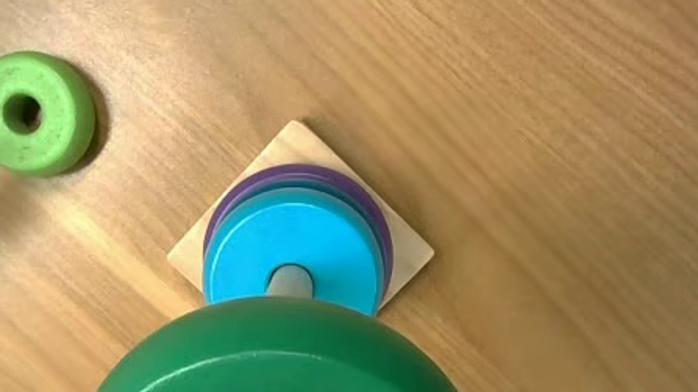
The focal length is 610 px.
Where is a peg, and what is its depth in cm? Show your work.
Position in the image: (289, 282)
Opposite edges: (271, 281), (311, 281)
Size in pixels = 311 - 271 = 40 px
True size ~ 1.3 cm
Distance from the camera = focal length * true size / size in pixels = 610 * 1.3 / 40 = 19.8 cm
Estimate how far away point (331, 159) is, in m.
0.253
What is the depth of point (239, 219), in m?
0.203
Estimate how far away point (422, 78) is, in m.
0.263
